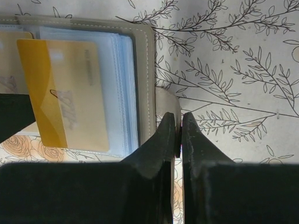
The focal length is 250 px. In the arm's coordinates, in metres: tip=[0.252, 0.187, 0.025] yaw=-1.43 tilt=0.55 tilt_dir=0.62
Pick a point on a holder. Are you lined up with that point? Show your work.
Holder: pixel (144, 78)
Spot straight below the gripper: (188, 102)
Offset right in the picture: about -0.028 m
Offset up in the picture: about 0.016 m
Picture right, in the arm's axes = (cos(yaw), sin(yaw)) = (cos(-1.43), sin(-1.43)) = (0.140, -0.990)
Picture up, in the arm's axes = (-sin(yaw), cos(yaw)) = (0.990, 0.140)
Move = offset right * picture right + offset up * picture up = -0.028 * (0.140, -0.990) + 0.016 * (0.990, 0.140) = (0.012, 0.030) m
Target = tip + move = (0.252, 0.187) + (0.012, 0.030) = (0.264, 0.217) m
Length of the move = sqrt(0.012^2 + 0.030^2) = 0.032 m
Lined up (within 0.02 m)? 0.032 >= 0.02, so no
